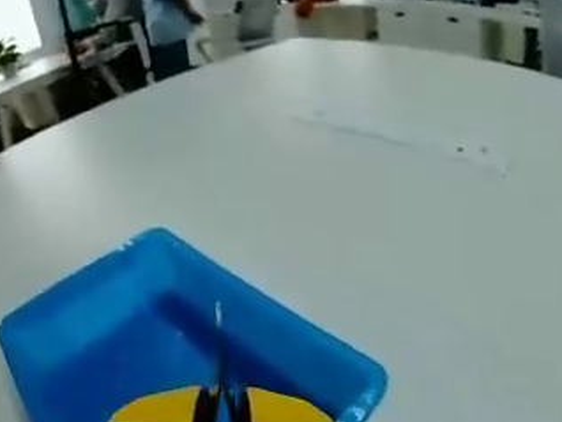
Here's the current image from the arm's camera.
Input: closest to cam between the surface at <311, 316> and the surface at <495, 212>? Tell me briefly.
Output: The surface at <311, 316> is in front.
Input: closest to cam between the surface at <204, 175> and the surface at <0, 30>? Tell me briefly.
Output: The surface at <204, 175> is in front.
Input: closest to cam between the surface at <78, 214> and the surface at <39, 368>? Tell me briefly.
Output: The surface at <39, 368> is in front.
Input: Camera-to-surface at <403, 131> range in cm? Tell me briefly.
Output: The depth is 43.8 cm.
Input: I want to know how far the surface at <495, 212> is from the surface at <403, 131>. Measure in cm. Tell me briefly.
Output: Looks like 17.9 cm.
